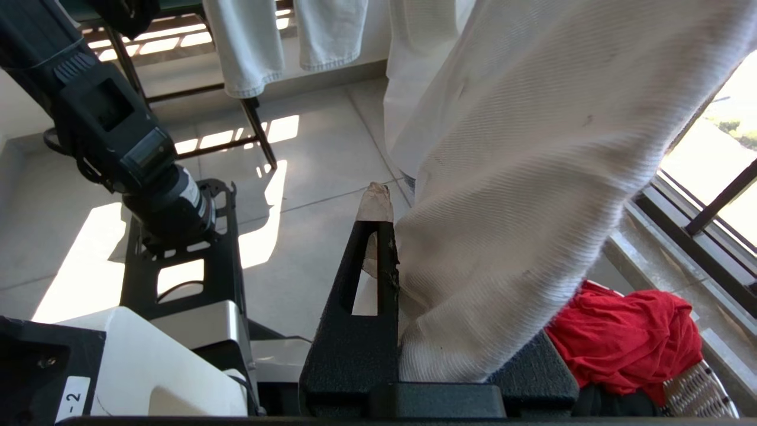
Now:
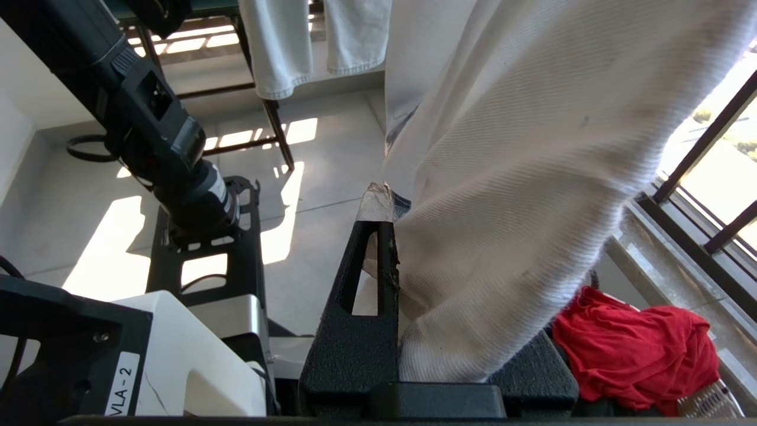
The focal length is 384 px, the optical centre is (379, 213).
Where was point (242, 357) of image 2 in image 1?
[218, 366]
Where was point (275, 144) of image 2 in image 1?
[257, 143]
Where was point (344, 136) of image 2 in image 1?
[326, 132]
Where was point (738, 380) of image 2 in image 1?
[722, 359]
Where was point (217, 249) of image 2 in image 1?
[194, 255]
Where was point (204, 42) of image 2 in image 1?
[178, 42]
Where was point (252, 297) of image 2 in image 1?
[230, 303]
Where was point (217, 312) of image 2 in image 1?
[193, 321]
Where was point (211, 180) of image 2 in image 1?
[182, 185]
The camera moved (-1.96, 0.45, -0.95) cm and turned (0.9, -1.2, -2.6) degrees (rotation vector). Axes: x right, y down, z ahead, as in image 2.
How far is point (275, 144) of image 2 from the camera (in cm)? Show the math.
In image 1: (257, 143)
Lens distortion: small
Corrected for the turn = (257, 143) rotated by (-0.9, 1.2, 2.6) degrees = (269, 144)
Disparity in x = 269 - 275 = -6 px, too small to triangulate
Estimated depth ≈ 137.4 cm
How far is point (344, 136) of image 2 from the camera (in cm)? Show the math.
In image 1: (326, 132)
Lens distortion: small
Corrected for the turn = (326, 132) rotated by (-0.9, 1.2, 2.6) degrees = (338, 136)
Disparity in x = 338 - 344 = -6 px, too small to triangulate
Estimated depth ≈ 142.6 cm
